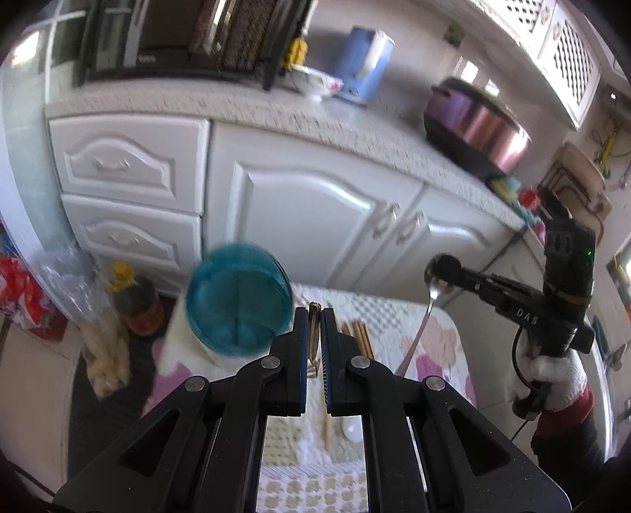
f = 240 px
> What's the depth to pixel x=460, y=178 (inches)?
17.2 in
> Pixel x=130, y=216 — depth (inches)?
17.9 in
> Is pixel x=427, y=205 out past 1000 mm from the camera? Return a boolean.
false
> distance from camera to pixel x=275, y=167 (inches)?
17.4 in
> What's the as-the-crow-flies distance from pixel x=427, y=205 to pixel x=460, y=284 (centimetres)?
37.0 cm
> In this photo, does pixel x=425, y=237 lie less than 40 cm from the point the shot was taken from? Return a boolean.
false
